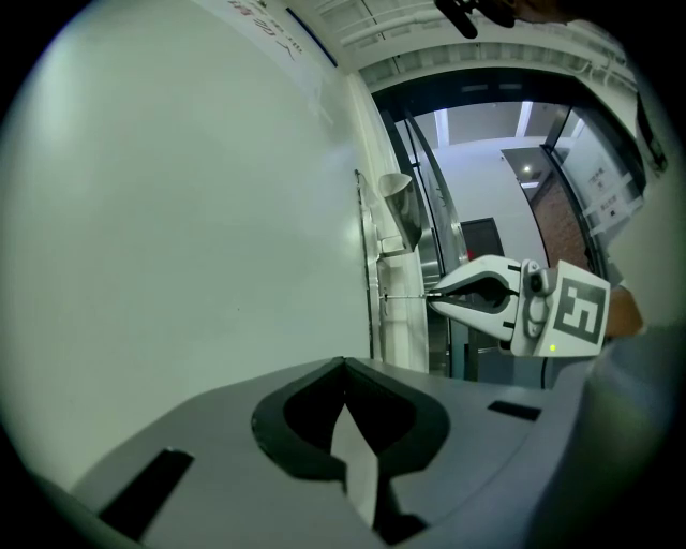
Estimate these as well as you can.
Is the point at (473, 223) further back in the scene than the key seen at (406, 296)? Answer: yes
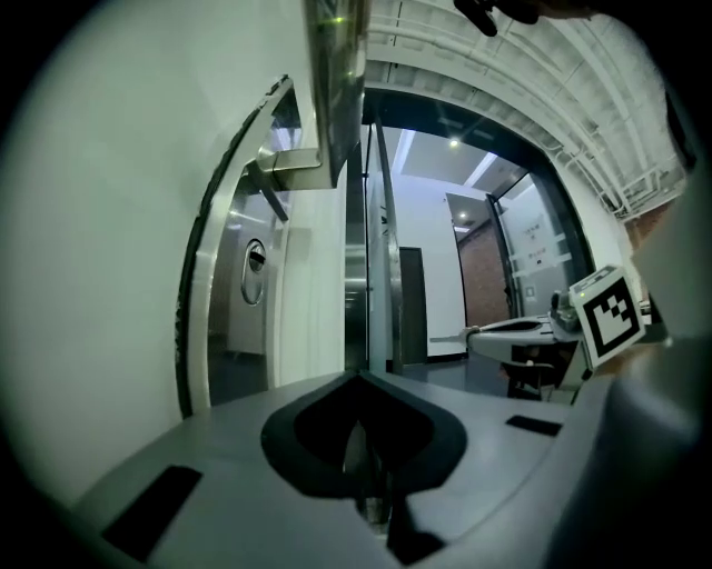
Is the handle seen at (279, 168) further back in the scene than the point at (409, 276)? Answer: no
